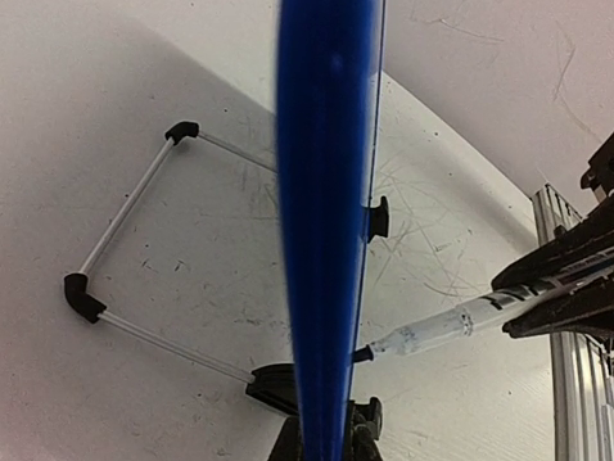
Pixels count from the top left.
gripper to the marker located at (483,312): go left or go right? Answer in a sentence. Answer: The marker located at (483,312) lies to the gripper's right.
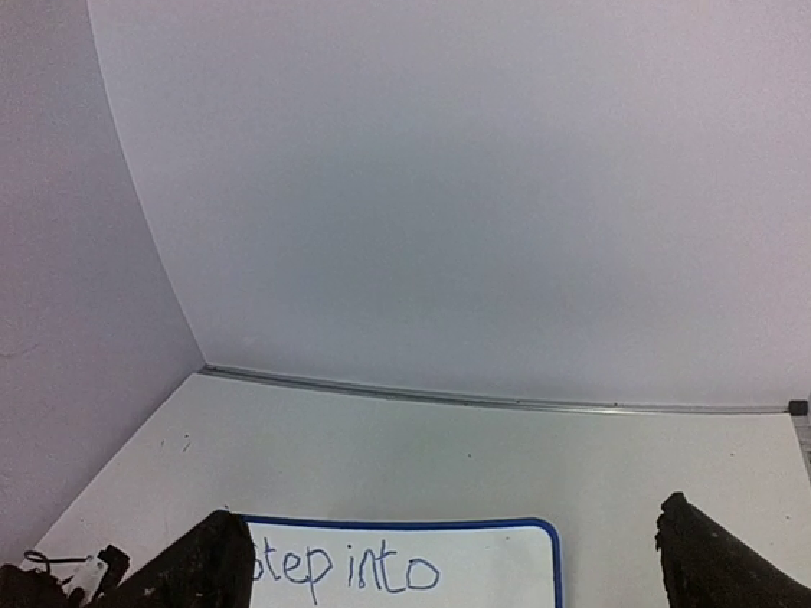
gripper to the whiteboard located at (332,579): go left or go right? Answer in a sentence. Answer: The whiteboard located at (332,579) lies to the gripper's left.
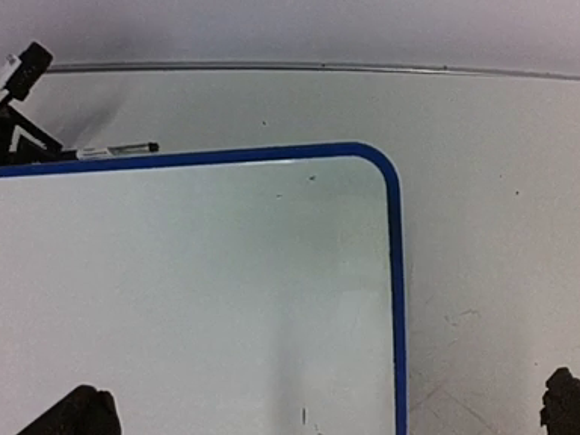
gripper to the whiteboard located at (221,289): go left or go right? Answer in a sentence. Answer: The whiteboard located at (221,289) lies to the gripper's left.
